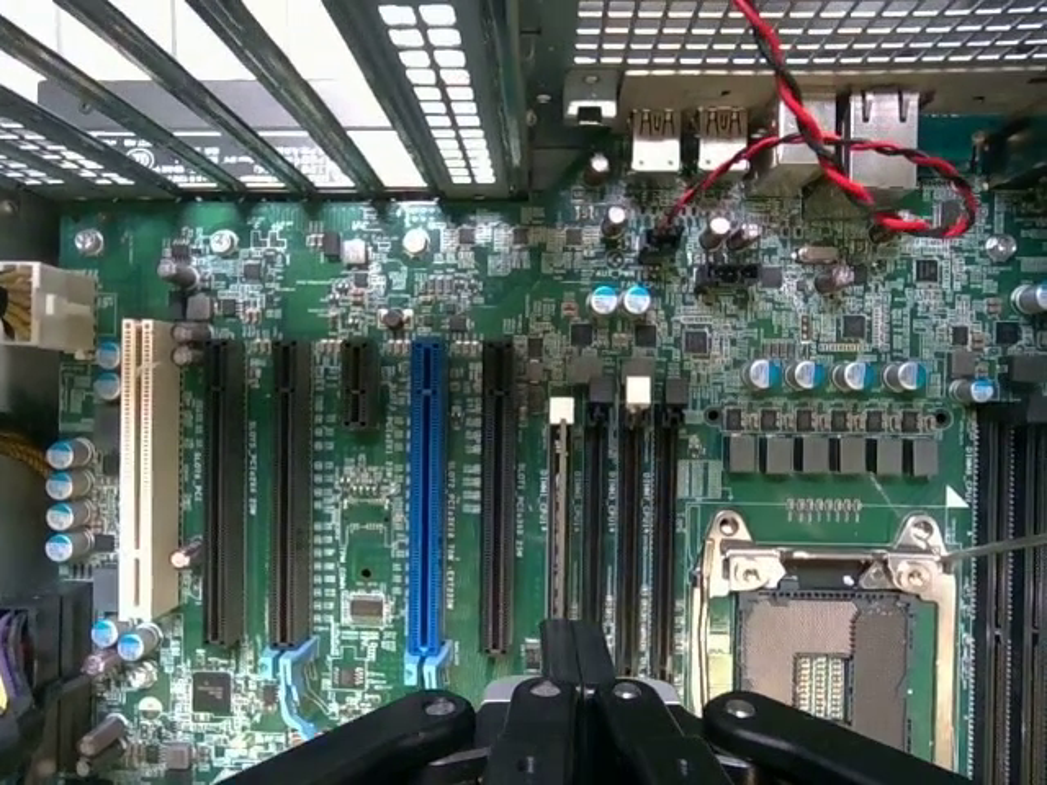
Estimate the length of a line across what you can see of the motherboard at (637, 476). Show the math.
Real size ≈ 27.3 cm
Opposite edges: (48, 485), (979, 471)
Size in the image = √((979 − 48)² + (485 − 471)²) = 931 px
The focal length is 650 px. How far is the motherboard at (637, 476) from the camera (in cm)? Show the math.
Depth = focal length × real size ÷ size in the image = 650 × 27.3 ÷ 931 = 19.1 cm
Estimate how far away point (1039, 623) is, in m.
0.184
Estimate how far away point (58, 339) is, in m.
0.180
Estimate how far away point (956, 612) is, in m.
0.187
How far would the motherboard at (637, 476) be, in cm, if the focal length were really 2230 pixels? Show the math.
Depth = focal length × real size ÷ size in the image = 2230 × 27.3 ÷ 931 = 65.4 cm
